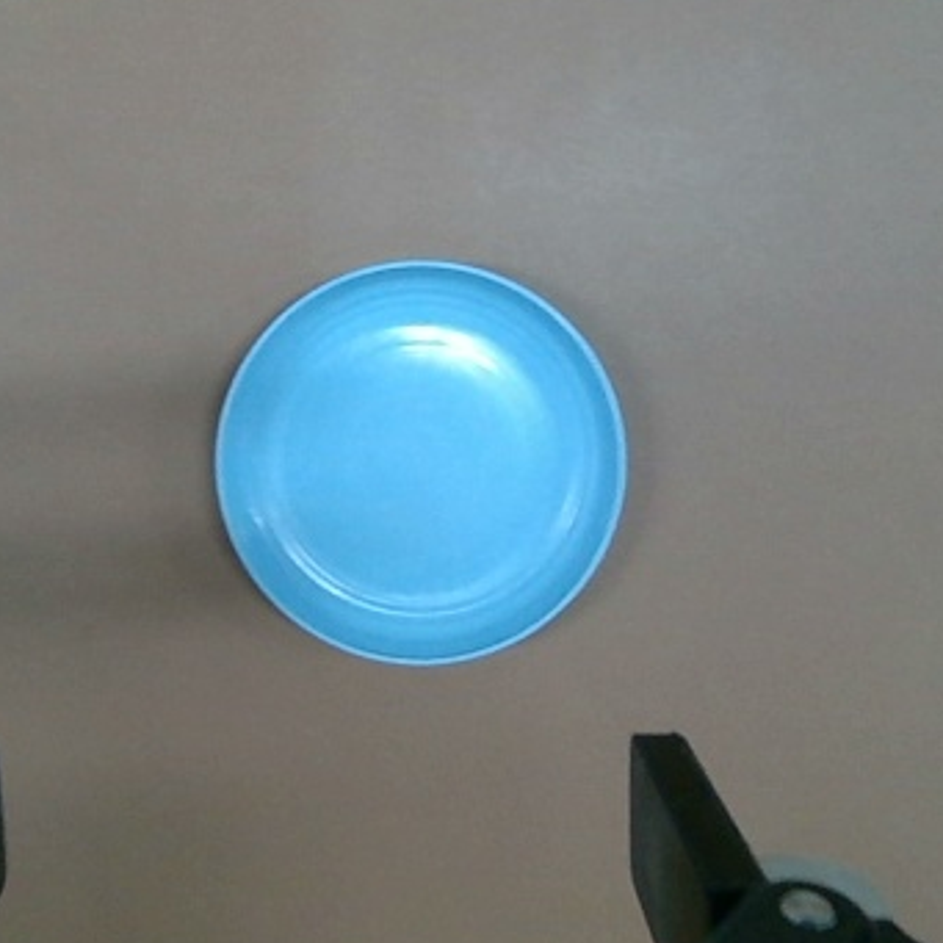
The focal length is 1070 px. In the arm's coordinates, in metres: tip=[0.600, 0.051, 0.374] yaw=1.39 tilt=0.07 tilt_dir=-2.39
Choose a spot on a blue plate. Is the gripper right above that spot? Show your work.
Blue plate: pixel (418, 454)
Spot straight below the gripper: (405, 427)
Gap right in the image ~ 0.007 m
Gap up in the image ~ -0.014 m
Image right, in the arm's axes = (cos(yaw), sin(yaw)) = (cos(1.39), sin(1.39)) = (0.180, 0.984)
Image up, in the arm's axes = (-sin(yaw), cos(yaw)) = (-0.984, 0.180)
Move = gap right * image right + gap up * image up = 0.007 * (0.180, 0.984) + (-0.014) * (-0.984, 0.180) = (0.015, 0.004) m
Target = tip + move = (0.600, 0.051) + (0.015, 0.004) = (0.615, 0.055) m
Distance to move = sqrt(0.015**2 + 0.004**2) = 0.016 m
Lined up (within 0.02 m)? 0.016 < 0.02, so yes
